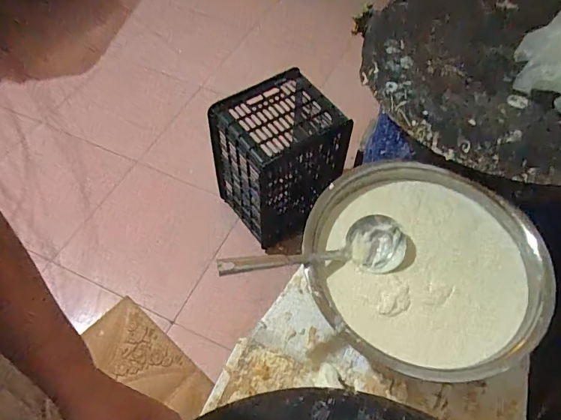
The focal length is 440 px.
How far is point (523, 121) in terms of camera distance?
0.816 meters

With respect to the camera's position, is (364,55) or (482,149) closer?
(482,149)

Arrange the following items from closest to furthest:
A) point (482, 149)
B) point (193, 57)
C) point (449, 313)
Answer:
point (449, 313)
point (482, 149)
point (193, 57)

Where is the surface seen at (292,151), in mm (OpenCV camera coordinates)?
(36, -180, 1354)

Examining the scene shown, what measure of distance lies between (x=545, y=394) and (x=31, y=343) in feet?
3.286

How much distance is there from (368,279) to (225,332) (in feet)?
2.485

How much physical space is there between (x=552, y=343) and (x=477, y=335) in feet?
1.377

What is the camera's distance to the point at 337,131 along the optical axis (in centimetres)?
134.8

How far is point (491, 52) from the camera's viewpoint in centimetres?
101.3

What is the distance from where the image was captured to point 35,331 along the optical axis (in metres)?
0.359

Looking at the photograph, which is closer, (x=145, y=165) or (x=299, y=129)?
(x=299, y=129)

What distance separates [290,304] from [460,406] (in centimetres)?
34.5

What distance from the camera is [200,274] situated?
59.62 inches

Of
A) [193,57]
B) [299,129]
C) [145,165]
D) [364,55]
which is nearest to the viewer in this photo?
[364,55]

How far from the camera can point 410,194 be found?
34.25 inches

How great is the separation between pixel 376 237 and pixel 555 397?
1.723 ft

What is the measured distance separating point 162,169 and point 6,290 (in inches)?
53.20

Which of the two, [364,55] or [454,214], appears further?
[364,55]

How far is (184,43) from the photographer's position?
4.624 feet

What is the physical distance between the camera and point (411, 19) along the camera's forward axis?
1027 millimetres

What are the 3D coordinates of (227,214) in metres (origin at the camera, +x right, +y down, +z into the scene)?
(-0.197, 0.018, 1.631)

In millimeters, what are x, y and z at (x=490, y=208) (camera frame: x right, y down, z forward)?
(415, -4, 861)

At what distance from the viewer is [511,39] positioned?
1.075 metres
